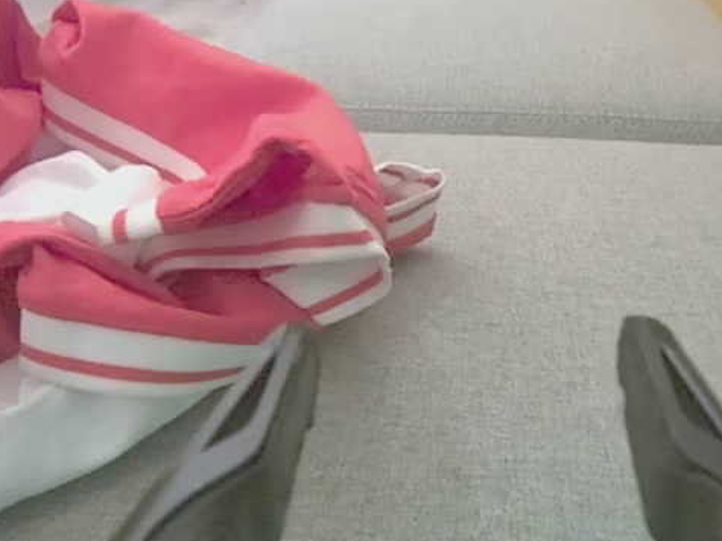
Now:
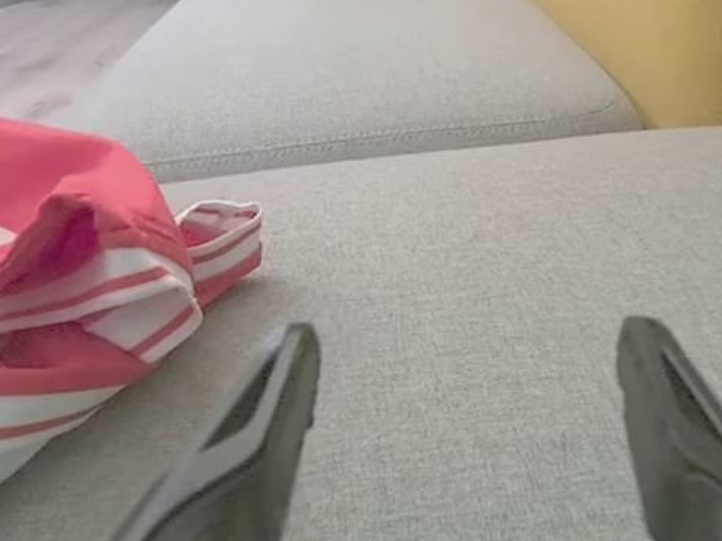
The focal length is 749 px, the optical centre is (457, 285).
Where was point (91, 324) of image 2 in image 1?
[271, 275]
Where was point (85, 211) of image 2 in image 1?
[300, 159]
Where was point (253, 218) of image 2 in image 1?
[434, 186]
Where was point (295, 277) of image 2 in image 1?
[464, 255]
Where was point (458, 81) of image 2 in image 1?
[623, 68]
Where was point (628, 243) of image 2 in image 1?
out of view
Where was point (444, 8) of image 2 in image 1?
out of view
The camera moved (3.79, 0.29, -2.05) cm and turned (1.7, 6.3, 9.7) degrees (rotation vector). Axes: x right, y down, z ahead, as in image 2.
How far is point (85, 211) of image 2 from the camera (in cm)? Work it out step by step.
In image 1: (300, 159)
Lens distortion: small
Corrected for the turn = (300, 159) rotated by (-1.7, -6.3, -9.7) degrees = (195, 214)
Shift in x = 195 − 85 = 110 px
Pixels from centre = 195 − 457 = -262 px
Depth = (focal length × move right − pixels from centre × move ahead) ÷ shift = (749 × 3.79 − (-262) × (-2.05)) ÷ 110 = (2838.71 − 537.1) ÷ 110 = 2301.61 ÷ 110 = 20.9 cm
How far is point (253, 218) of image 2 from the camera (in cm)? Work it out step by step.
In image 1: (434, 186)
Lens distortion: small
Corrected for the turn = (434, 186) rotated by (-1.7, -6.3, -9.7) degrees = (337, 220)
Shift in x = 337 − 253 = 84 px
Pixels from centre = 337 − 457 = -120 px
Depth = (focal length × move right − pixels from centre × move ahead) ÷ shift = (749 × 3.79 − (-120) × (-2.05)) ÷ 84 = (2838.71 − 246) ÷ 84 = 2592.71 ÷ 84 = 30.9 cm
